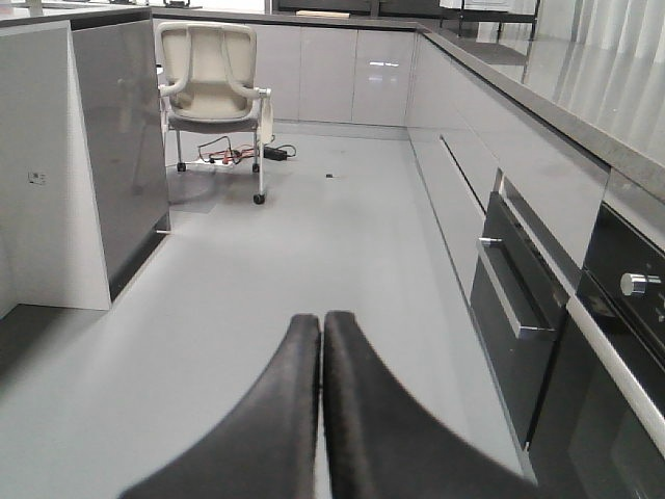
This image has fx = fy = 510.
Looking through the camera, the point at 425,332 is about 169 centimetres away.
Looking at the power strip @ 275,154 and the drawer @ 520,311, what sits nearer the lens is the drawer.
Seen from the camera, the pale chair @ 211,74 lies at a depth of 232 centimetres.
The z-distance from the camera to the point at 225,166 is 320 centimetres.
Measured point to point, the pale chair @ 211,74 and the power strip @ 275,154 are 116 centimetres apart.
Compared with the point at 480,158, the point at 353,189 is farther from the lens by 125 centimetres.
In this image, the depth of the dark oven @ 612,353 is roughly 76 centimetres.
